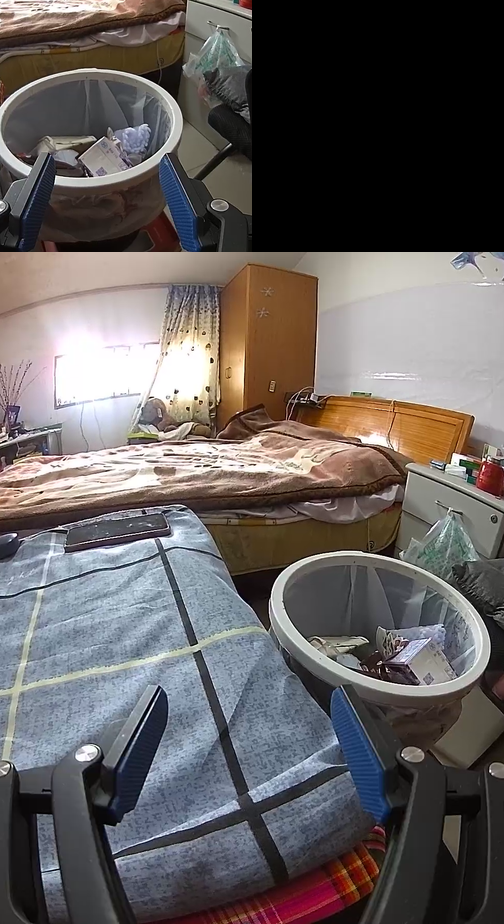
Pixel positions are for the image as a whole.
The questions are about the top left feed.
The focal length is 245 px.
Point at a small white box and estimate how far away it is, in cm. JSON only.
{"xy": [104, 154], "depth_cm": 24.6}
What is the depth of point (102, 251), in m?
0.368
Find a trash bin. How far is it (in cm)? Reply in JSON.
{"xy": [31, 109], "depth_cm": 35.8}
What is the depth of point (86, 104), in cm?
40.8
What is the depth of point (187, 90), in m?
1.037
